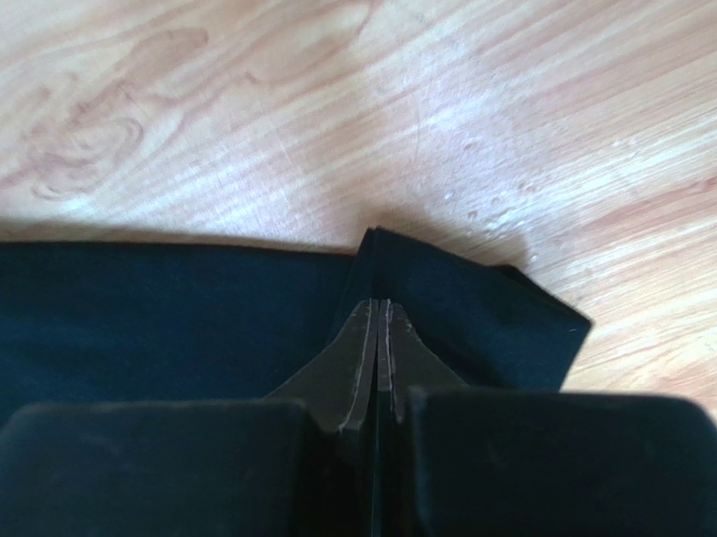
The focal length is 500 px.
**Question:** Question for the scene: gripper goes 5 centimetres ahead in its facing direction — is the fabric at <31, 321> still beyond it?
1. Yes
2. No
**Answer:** 2

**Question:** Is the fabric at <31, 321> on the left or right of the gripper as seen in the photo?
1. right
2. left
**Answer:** 2

